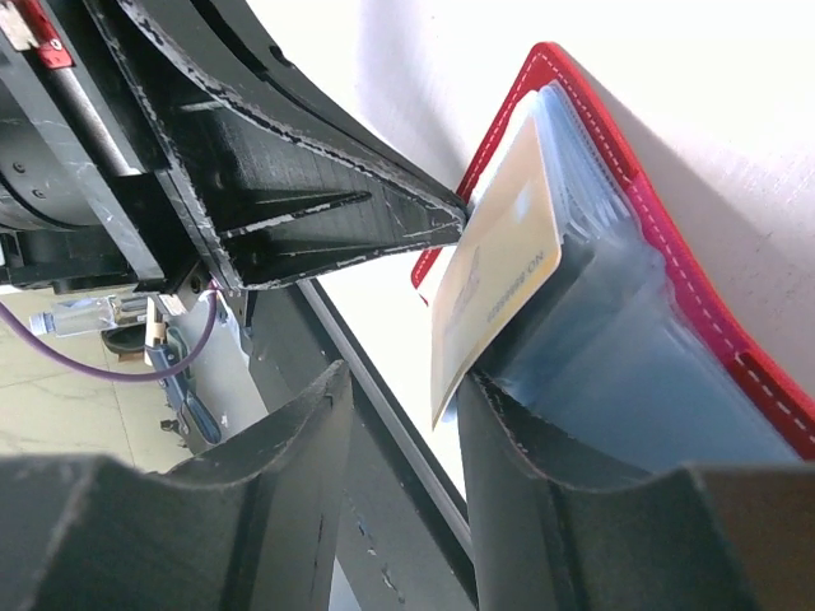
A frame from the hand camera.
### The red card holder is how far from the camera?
9.9 cm

